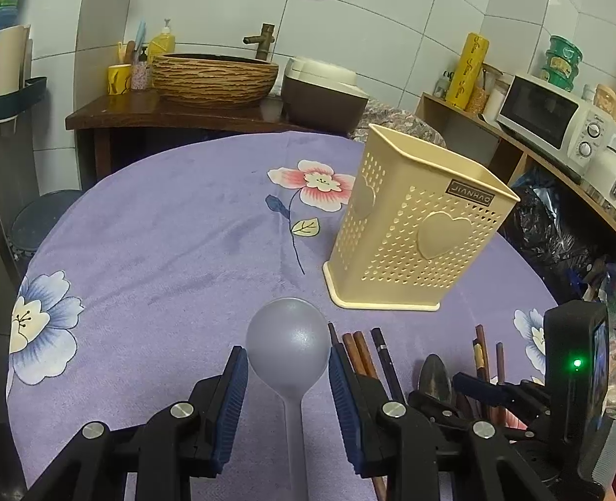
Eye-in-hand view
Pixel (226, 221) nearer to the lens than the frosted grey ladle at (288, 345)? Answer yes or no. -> no
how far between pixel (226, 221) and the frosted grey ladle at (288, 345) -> 234 mm
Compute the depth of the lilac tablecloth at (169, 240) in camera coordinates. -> 284 mm
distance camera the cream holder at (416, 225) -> 226 mm
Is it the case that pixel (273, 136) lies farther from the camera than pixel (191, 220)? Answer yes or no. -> yes
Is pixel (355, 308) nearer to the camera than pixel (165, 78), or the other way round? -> pixel (355, 308)
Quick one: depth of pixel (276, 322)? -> 133 mm
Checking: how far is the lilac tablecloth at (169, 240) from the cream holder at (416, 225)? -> 230 mm
